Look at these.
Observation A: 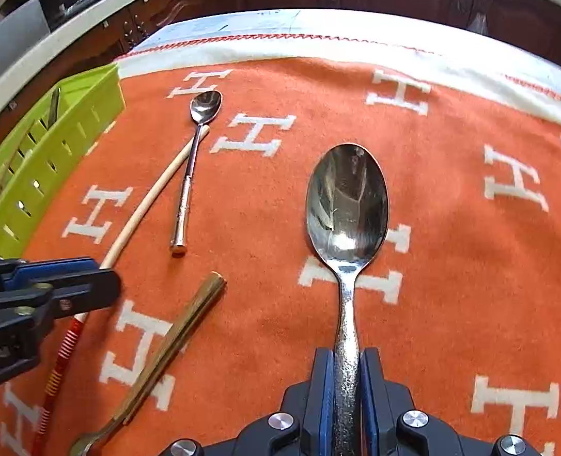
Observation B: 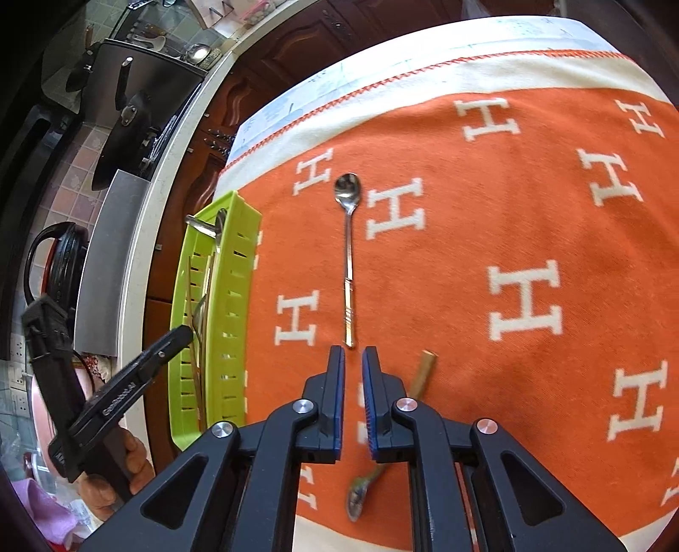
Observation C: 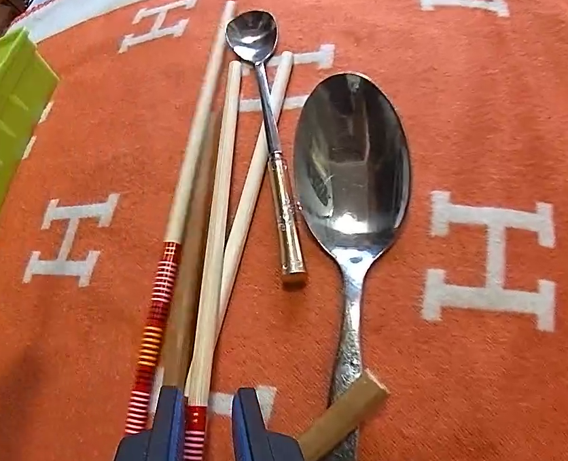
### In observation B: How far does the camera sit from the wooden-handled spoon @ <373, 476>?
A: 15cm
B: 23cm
A

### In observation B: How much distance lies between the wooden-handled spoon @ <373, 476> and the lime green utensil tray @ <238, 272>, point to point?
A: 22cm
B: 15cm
A

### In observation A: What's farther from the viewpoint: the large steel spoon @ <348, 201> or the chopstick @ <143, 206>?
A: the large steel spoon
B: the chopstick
B

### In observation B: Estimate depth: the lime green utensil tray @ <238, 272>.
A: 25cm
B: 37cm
A

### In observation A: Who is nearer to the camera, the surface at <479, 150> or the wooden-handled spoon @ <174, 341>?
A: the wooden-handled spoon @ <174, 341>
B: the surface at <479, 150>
A

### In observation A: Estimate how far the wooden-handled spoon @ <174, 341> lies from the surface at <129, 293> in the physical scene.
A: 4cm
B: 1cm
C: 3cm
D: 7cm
A

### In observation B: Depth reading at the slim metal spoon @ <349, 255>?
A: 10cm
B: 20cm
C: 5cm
B

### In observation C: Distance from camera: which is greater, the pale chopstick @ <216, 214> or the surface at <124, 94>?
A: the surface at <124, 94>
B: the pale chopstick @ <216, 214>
A

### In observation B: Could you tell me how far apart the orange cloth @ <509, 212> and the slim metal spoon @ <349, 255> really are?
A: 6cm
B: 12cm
B

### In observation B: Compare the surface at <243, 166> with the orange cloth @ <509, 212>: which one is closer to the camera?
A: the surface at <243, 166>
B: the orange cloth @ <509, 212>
B

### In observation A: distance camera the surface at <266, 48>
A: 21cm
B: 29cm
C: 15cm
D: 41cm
B

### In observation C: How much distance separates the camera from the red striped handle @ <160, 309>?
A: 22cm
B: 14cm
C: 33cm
B

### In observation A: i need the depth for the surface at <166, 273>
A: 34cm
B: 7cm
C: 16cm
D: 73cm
C

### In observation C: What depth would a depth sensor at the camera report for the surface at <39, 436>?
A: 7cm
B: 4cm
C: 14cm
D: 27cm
C

